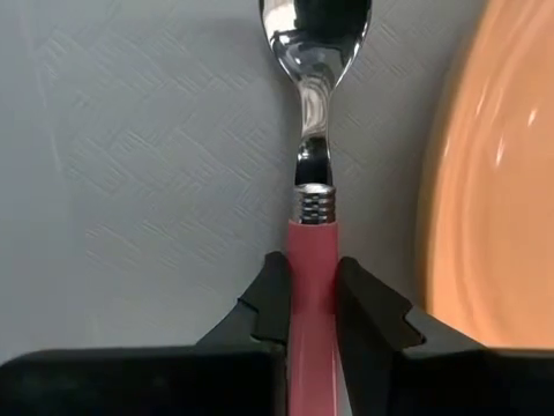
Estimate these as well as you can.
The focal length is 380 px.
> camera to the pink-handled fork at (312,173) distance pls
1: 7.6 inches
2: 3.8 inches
2
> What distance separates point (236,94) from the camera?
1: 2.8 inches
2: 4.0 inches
2
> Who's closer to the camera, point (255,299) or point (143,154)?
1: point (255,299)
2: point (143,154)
1
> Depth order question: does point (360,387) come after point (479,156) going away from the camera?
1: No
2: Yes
1
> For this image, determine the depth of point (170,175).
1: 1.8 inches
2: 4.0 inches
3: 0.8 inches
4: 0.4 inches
2
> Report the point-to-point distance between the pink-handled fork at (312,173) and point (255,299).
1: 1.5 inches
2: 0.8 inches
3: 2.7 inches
1
